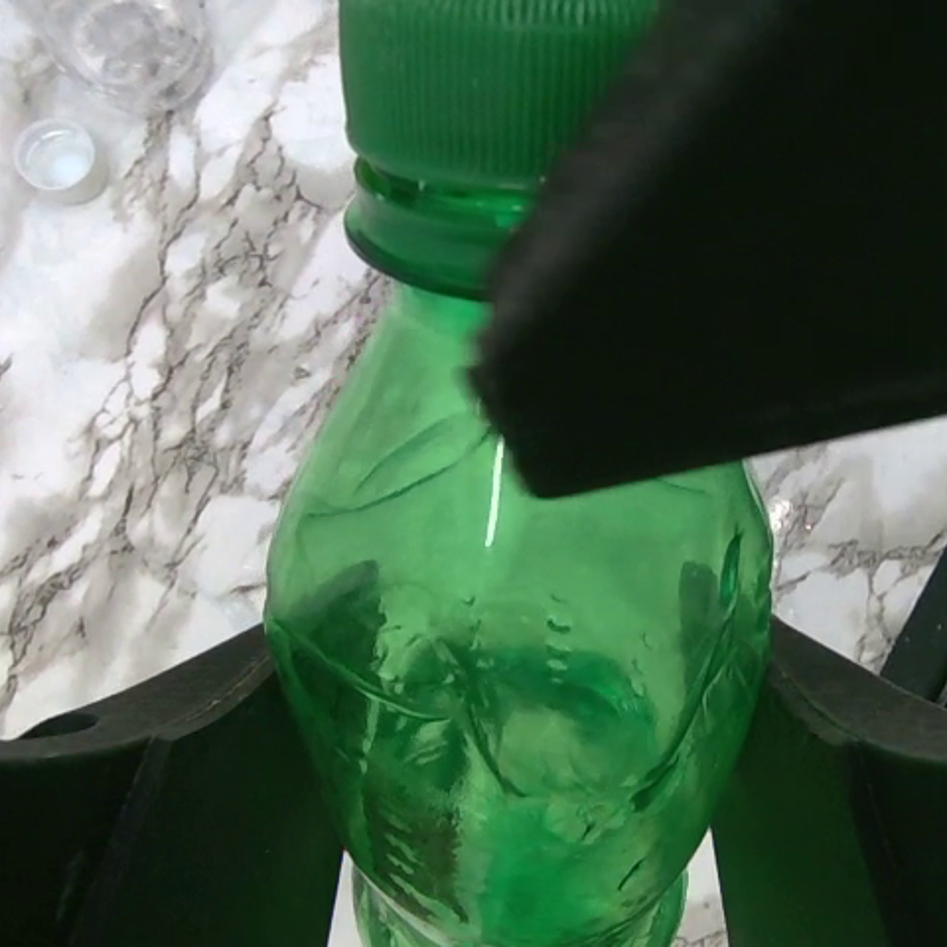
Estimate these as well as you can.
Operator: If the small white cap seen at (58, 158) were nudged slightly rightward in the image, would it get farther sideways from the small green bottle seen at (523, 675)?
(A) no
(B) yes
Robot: (A)
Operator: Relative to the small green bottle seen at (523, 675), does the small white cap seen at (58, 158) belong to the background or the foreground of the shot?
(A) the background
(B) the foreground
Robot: (A)
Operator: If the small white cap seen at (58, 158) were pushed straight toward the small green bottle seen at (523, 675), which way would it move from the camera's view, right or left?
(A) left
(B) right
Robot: (B)
